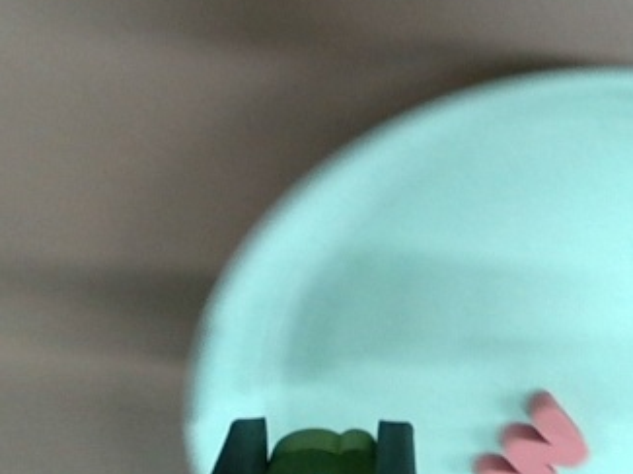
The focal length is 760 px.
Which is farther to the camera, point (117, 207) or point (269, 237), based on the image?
point (117, 207)

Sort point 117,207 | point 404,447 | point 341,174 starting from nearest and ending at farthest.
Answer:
1. point 404,447
2. point 341,174
3. point 117,207

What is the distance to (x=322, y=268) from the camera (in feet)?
0.657

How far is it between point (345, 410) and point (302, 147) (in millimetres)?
80

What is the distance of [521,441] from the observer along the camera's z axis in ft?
0.737

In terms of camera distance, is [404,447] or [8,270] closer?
[404,447]

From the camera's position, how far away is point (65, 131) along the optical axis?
198 millimetres

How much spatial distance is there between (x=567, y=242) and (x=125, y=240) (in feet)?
0.394

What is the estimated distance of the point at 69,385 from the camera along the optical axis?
0.233 meters

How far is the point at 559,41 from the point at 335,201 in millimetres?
68

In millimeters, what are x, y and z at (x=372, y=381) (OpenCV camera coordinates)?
(17, 42, 221)

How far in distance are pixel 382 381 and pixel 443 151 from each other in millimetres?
74

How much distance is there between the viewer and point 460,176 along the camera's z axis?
7.52 inches

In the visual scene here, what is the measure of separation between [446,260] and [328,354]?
4.4 centimetres

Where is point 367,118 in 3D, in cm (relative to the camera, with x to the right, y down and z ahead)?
(1.3, -3.1, 19.2)

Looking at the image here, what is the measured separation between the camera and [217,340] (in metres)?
0.193

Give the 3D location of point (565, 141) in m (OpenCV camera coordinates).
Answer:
(0.063, -0.024, 0.185)

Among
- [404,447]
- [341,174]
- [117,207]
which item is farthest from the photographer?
[117,207]

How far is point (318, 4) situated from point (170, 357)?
11.1cm

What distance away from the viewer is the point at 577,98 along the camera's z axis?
171 millimetres

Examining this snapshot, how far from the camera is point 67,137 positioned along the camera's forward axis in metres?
0.198

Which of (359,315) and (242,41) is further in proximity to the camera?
(359,315)

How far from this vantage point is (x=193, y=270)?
214mm
